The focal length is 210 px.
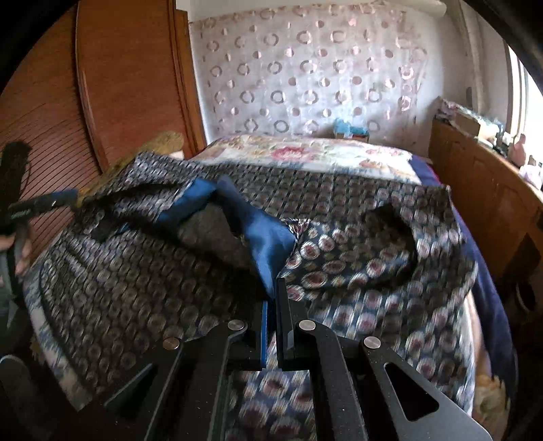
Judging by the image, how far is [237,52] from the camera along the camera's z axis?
59.71 inches

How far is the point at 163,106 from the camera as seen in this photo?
3.113 ft

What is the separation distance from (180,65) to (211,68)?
98.2 cm

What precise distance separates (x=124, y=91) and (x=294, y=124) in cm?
162.2

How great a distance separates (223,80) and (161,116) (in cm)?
120.6

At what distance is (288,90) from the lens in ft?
5.602

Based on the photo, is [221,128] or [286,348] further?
[221,128]

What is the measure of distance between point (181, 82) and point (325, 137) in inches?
57.18

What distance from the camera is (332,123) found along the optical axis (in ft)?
5.991

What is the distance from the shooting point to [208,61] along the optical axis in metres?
1.618

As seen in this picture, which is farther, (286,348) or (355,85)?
(355,85)

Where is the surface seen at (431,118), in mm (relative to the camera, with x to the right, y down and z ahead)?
(1572, -1111, 1407)

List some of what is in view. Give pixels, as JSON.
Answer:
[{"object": "shirt", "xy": [339, 257]}]

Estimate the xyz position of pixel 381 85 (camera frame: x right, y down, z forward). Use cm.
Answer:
(100.5, -134.1, 140.8)

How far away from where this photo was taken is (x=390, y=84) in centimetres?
136.4

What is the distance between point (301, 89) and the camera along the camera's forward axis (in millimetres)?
1673

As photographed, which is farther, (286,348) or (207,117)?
(207,117)

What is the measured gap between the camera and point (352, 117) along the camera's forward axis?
67.93 inches
